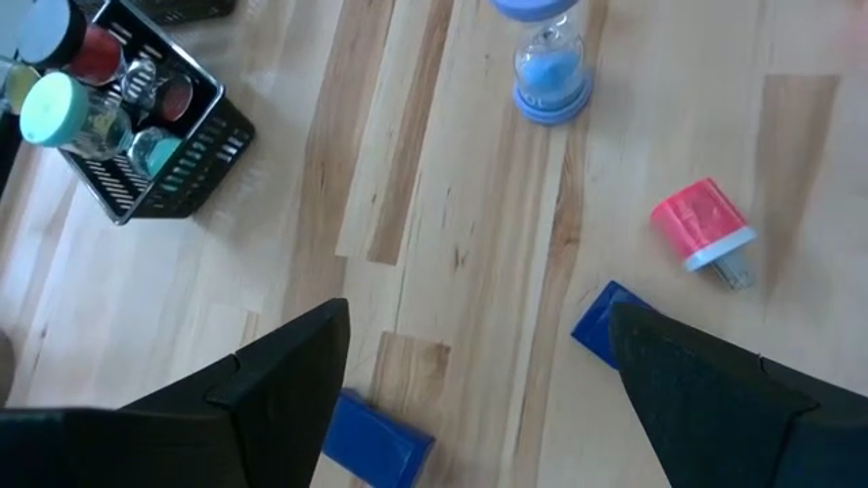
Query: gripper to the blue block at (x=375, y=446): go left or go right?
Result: left
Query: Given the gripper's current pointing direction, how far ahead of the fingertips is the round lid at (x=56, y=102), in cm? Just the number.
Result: 16.0
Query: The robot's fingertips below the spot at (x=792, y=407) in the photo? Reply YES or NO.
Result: NO.
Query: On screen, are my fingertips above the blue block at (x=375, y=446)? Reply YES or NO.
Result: YES.
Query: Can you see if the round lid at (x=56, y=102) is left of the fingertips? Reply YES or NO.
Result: YES.
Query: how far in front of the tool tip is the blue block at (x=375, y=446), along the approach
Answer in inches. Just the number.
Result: 3.5
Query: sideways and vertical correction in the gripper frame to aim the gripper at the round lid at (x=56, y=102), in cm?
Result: left 22.5 and up 4.9
